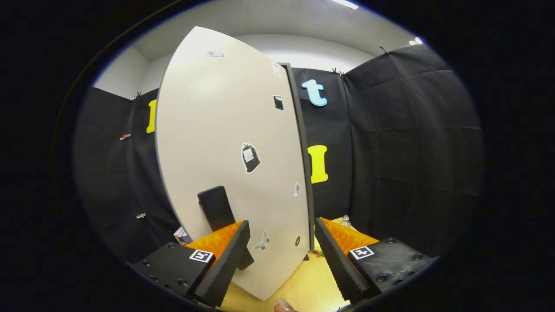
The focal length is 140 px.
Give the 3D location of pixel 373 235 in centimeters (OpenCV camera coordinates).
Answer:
(80.9, 74.1, 89.1)

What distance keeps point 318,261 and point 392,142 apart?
3.101ft

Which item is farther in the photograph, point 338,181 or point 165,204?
point 338,181

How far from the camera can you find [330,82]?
3.376ft

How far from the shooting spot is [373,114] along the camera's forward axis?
865 mm

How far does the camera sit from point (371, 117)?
2.909ft

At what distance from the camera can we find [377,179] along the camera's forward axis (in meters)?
0.911

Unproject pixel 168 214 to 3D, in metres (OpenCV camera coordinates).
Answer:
(-0.731, 0.391, 0.640)

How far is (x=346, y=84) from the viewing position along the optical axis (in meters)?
1.039

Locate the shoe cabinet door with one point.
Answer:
[225,130]

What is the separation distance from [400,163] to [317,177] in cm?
64.5

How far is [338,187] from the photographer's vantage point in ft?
3.660

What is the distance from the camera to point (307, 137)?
1.012 m

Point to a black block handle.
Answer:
[215,205]

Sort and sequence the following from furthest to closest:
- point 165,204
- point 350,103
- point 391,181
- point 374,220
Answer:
point 350,103, point 374,220, point 391,181, point 165,204

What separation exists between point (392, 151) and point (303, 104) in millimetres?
765

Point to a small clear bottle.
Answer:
(345, 221)

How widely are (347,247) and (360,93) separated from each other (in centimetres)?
127.3

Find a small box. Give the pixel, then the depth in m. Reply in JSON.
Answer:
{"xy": [182, 236], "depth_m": 0.425}

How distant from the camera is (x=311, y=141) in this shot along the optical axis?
102.4cm

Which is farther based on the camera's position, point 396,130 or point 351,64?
point 351,64
